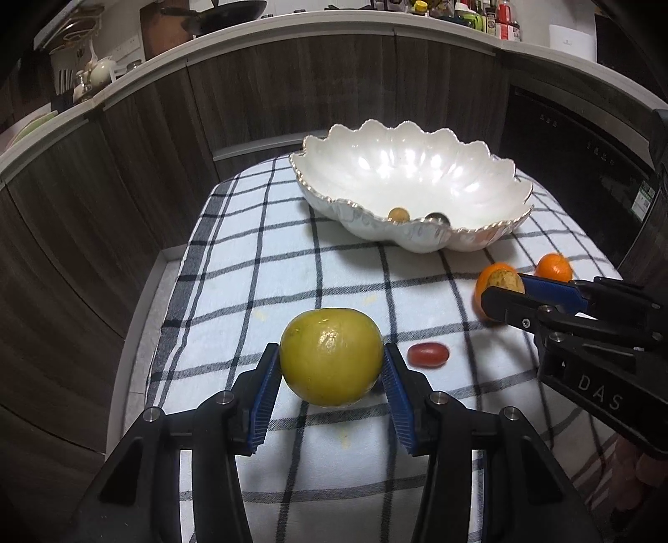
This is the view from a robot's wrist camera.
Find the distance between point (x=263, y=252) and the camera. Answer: Point (x=263, y=252) sits 253 mm from the camera.
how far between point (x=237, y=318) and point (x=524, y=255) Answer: The distance separating point (x=237, y=318) and point (x=524, y=255) is roughly 301 mm.
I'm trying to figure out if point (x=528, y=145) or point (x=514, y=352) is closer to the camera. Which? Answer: Between point (x=528, y=145) and point (x=514, y=352), the one closer to the camera is point (x=514, y=352).
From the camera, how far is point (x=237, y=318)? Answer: The depth of point (x=237, y=318) is 204 mm.
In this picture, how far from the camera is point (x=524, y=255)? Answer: Seen from the camera, point (x=524, y=255) lies at a depth of 227 mm.
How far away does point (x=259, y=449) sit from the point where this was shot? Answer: Point (x=259, y=449) has a depth from the camera of 136 mm.
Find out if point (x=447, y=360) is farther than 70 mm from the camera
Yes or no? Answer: Yes.
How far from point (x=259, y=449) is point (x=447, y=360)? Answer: A string stretched from point (x=447, y=360) to point (x=259, y=449) would measure 143 mm.
